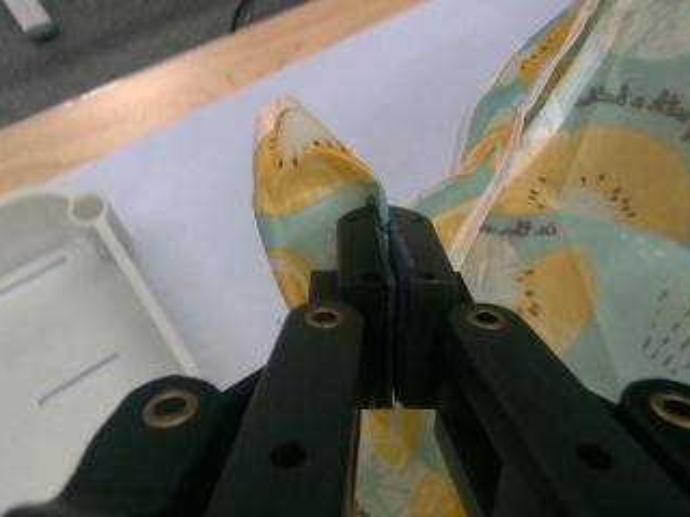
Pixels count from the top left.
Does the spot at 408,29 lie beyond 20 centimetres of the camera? yes
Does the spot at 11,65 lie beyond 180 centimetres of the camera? no
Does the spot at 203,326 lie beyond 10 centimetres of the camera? yes
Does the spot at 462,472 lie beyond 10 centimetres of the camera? no
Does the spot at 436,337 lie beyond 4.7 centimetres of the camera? yes
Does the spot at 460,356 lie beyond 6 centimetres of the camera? yes
